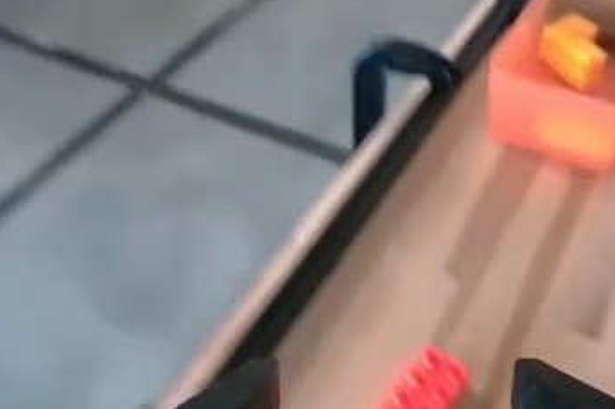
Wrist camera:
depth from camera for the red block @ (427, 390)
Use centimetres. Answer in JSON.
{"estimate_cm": 34}
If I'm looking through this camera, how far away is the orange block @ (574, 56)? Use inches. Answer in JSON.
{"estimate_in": 21}
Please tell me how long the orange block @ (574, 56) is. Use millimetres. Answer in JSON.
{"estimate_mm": 70}
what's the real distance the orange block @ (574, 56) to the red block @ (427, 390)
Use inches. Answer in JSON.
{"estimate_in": 14}
